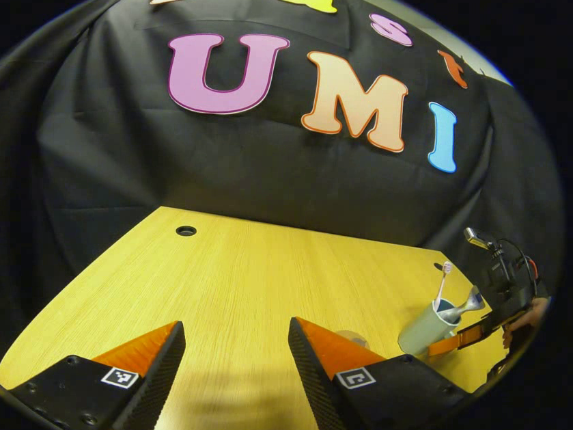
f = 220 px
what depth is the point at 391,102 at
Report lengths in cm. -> 53.1 cm
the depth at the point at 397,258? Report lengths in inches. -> 25.9 in
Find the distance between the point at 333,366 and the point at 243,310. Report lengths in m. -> 0.264 m
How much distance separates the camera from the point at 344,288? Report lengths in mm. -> 436 mm
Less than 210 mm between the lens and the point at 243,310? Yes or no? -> no
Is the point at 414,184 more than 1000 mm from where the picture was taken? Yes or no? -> no
